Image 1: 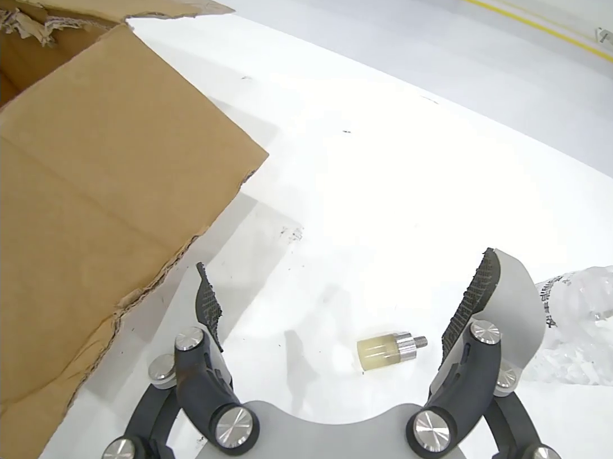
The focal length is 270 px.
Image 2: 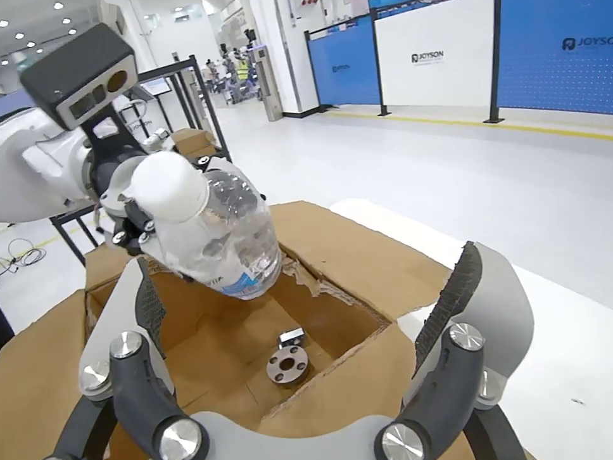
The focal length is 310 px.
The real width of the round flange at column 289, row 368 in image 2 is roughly 2.2 inches.
